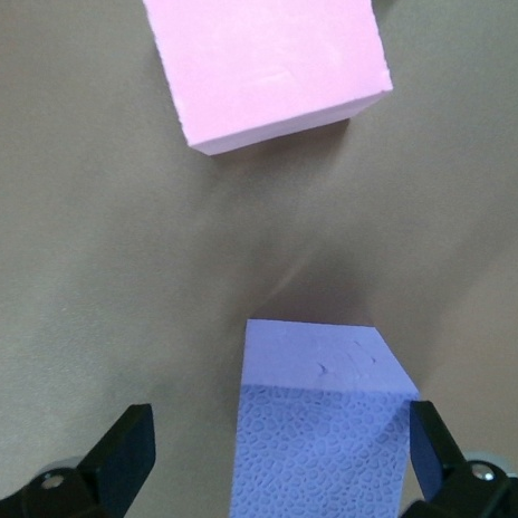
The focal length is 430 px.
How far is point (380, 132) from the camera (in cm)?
18.5
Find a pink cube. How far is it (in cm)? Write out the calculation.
Pixel: (269, 61)
Opposite edges: (164, 71), (375, 16)
Apparent size = √((375 - 164)² + (71 - 16)²) = 218 px
True size ≈ 6.2 cm
Depth = focal length · true size / apparent size = 430 · 6.2 / 218 = 12.2 cm
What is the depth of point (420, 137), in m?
0.19
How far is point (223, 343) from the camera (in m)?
0.20
